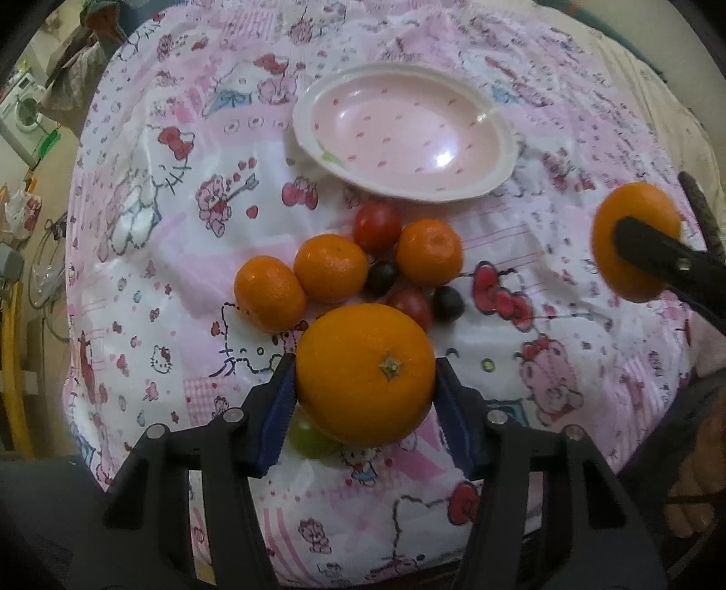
line length the pink plate @ (397, 130) to the green fruit @ (306, 439):
25.6 cm
the large orange @ (364, 365) width:
5.2 cm
the large orange @ (364, 365)/the pink plate @ (397, 130) farther from lens:
the pink plate
